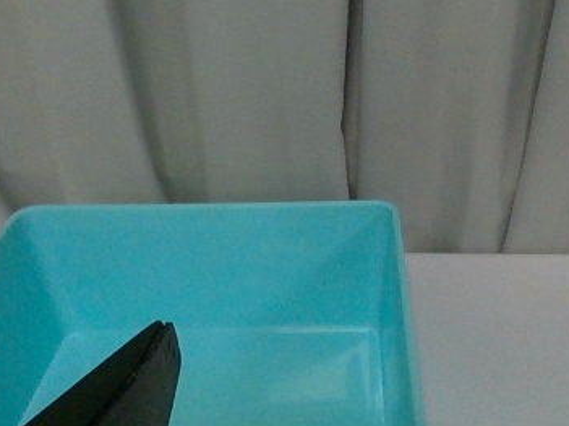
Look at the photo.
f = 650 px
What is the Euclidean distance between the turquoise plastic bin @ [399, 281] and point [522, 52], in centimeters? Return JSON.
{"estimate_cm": 19.9}
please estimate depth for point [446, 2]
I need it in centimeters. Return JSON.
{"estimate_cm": 39.8}
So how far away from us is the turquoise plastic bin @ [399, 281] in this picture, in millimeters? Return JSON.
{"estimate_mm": 334}
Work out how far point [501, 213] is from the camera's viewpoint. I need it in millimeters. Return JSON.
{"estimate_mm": 500}
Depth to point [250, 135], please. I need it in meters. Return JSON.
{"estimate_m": 0.465}
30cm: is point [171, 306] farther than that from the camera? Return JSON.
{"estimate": true}
